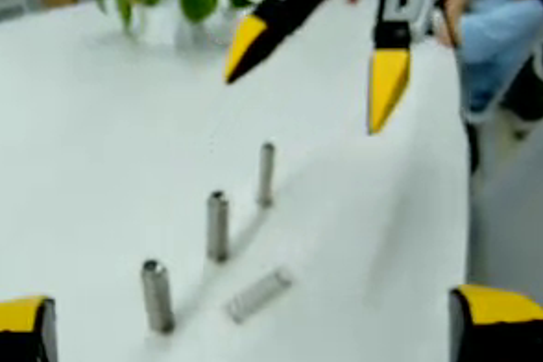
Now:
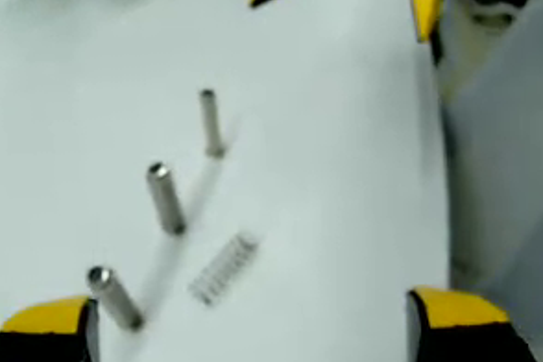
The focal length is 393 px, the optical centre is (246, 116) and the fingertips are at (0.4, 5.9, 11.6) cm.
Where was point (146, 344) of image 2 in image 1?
[175, 348]
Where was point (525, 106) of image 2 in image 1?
[542, 195]
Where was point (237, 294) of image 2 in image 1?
[268, 320]
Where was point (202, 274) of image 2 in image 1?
[237, 297]
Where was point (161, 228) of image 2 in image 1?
[206, 253]
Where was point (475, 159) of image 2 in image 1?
[492, 252]
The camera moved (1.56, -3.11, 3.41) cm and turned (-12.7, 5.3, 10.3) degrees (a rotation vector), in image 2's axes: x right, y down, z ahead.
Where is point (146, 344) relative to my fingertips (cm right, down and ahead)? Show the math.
Same point in image 1: (175, 348)
Lens distortion: noticeable, but triangulation still works here
Corrected for the turn = (175, 348) rotated by (12.7, -5.3, -10.3) degrees = (178, 256)
Shift in y = 256 − 344 = -88 px
Pixels from centre = 256 − 116 = 140 px
Depth = (focal length × move down − pixels from centre × move ahead) / shift = (393 × (-3.11) − 140 × 3.41) / (-88) = (-1222.23 − 477.4) / (-88) = -1699.63 / (-88) = 19.3 cm
Right of the camera ≈ -5.7 cm
Down from the camera ≈ 13.1 cm
Offset = (right, down, depth) − fingertips = (-5.7, 13.1, 19.3) − (0.4, 5.9, 11.6) = (-6.1, 7.2, 7.7) cm
Between the fingers? no
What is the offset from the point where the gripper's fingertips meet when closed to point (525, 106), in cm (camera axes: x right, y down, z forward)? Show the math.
Same point in image 1: (542, 195)
Lens distortion: too large to triangulate
Depth by eye ≈ 24.4 cm
Right of the camera ≈ 21.3 cm
Down from the camera ≈ -0.7 cm
Offset = (right, down, depth) − fingertips = (21.3, -0.7, 24.4) − (0.4, 5.9, 11.6) = (20.9, -6.6, 12.8) cm
Between the fingers? no
